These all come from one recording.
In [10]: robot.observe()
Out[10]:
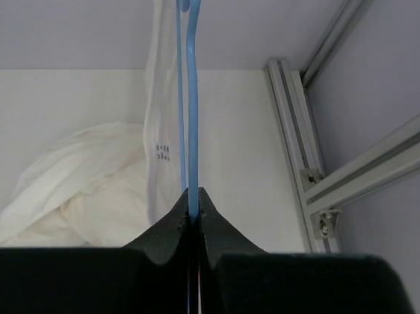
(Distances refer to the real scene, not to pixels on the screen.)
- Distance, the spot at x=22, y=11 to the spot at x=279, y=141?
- Approximately 50.7 cm.
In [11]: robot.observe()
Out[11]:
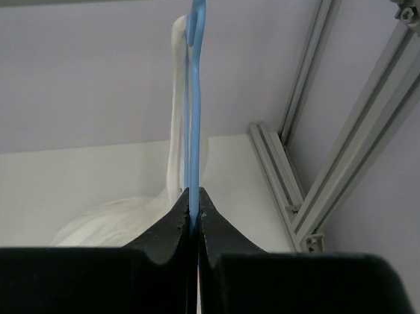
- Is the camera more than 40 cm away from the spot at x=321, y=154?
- yes
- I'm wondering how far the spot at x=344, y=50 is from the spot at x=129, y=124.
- approx 48.4 cm
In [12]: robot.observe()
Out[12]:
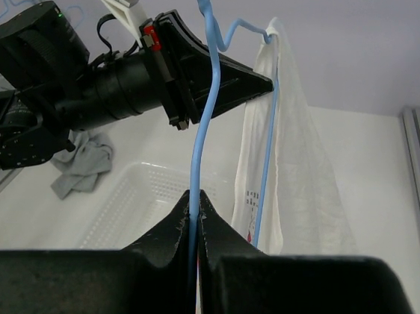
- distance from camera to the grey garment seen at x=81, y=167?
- I'd estimate 74.1 cm.
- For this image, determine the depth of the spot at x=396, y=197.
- It's 65.0 cm away.
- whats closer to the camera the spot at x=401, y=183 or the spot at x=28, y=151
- The spot at x=28, y=151 is nearer.
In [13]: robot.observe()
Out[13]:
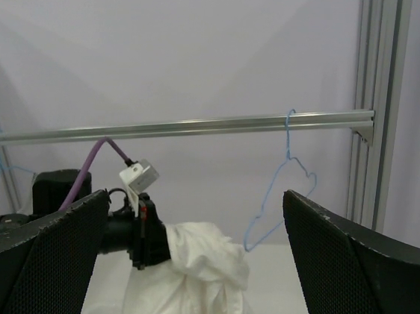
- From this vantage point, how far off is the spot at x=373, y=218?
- 61.5 cm or so.
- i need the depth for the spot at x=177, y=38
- Approximately 85.1 cm.
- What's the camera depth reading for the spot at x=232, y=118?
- Depth: 60.0 cm.
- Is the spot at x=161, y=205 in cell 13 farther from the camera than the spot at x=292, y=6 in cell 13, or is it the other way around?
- The spot at x=161, y=205 in cell 13, I'd say.
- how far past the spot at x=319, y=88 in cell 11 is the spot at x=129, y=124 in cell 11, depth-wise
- I'd say 9.7 cm.
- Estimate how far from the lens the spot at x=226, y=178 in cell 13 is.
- Roughly 97.7 cm from the viewpoint.
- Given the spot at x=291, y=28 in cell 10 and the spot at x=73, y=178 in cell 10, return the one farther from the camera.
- The spot at x=291, y=28 in cell 10, I'd say.
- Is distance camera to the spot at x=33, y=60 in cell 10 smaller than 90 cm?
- yes
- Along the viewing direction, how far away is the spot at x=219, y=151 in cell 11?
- Estimated at 74.8 cm.
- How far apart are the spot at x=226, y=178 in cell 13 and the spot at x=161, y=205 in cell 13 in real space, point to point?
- Somewhere around 25.5 cm.
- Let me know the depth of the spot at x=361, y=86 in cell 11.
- The depth is 47.6 cm.
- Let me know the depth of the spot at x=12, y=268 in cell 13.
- I'd estimate 7.3 cm.
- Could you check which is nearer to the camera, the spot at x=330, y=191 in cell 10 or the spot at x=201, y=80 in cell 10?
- The nearer one is the spot at x=330, y=191 in cell 10.
